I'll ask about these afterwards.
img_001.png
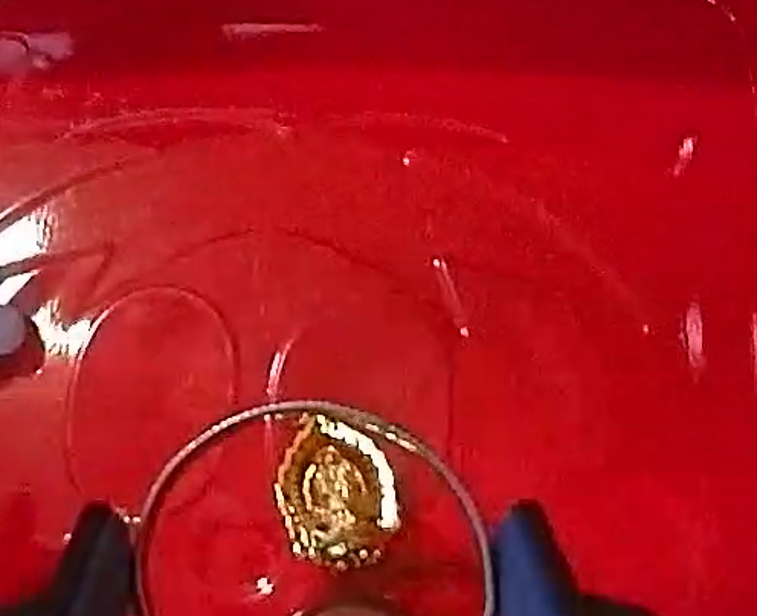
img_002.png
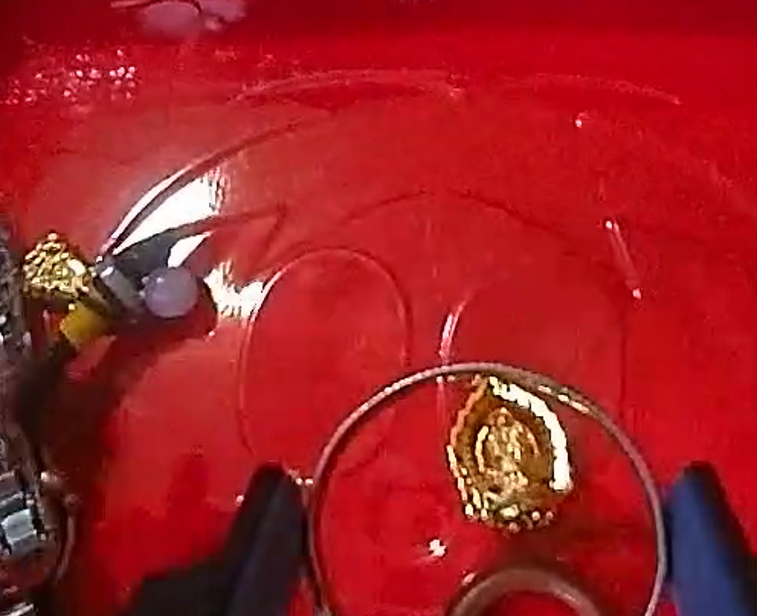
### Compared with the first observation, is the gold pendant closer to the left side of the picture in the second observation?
no

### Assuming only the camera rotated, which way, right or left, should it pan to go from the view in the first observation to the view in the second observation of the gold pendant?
left

